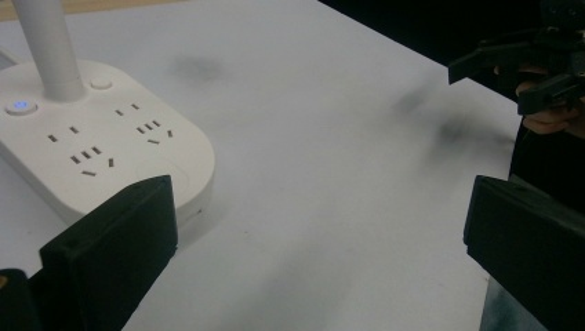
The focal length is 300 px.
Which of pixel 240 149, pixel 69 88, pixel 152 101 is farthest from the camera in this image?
pixel 240 149

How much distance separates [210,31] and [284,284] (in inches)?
13.75

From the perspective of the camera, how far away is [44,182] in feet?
0.537

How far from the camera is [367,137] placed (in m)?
0.327

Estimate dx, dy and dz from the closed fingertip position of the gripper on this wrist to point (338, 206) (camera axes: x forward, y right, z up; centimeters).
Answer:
(13.4, 2.9, -2.7)

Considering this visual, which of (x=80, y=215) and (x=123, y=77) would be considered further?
(x=123, y=77)

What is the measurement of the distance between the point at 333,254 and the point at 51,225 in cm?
17.9

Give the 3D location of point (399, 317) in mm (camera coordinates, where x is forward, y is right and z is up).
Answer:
(194, 71, -100)

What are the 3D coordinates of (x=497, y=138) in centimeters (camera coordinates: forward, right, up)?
(40.6, 28.3, 3.6)

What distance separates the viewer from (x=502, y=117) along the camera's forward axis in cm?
45.8

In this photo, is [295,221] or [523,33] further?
[523,33]

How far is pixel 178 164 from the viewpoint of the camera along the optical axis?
0.642 ft

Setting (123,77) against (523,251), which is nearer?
(523,251)

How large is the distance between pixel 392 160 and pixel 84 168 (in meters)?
0.264

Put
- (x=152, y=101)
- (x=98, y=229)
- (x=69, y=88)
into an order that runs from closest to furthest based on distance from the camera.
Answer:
(x=98, y=229) → (x=69, y=88) → (x=152, y=101)

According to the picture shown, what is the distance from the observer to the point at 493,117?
0.449 metres

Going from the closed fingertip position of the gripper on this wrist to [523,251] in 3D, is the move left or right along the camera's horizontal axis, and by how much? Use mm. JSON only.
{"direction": "right", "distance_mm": 43}

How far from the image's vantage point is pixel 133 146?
196 mm

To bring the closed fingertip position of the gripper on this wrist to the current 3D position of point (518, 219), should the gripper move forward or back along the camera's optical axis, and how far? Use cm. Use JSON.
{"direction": "back", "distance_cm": 4.3}

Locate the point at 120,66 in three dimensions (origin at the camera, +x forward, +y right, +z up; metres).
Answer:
(0.299, -0.172, 0.099)

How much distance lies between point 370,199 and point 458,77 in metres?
0.189

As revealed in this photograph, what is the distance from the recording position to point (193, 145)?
8.31 inches

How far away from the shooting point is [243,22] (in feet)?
1.465

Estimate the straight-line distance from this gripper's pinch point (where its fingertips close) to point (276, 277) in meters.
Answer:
0.105

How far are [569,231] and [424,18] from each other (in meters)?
0.676

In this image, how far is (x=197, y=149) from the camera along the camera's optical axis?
209mm

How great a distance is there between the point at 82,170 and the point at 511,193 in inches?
8.03
